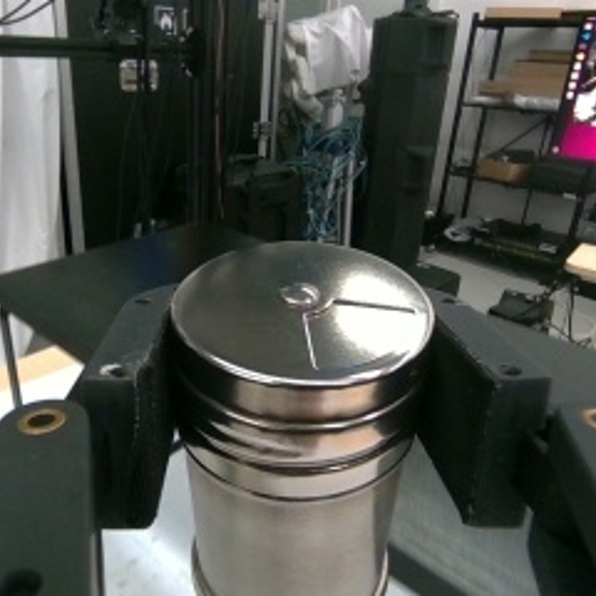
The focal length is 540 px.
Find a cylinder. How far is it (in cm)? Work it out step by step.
Pixel: (304, 319)
Opposite edges: (180, 419), (413, 419)
Span in the image = 413 - 180 = 233 px
Actual span: about 3.5 cm
Distance from the camera = focal length * actual span / span in the image = 540 * 3.5 / 233 = 8.1 cm
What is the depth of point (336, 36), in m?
2.608
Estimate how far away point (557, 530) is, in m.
0.064
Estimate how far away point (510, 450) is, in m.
0.072
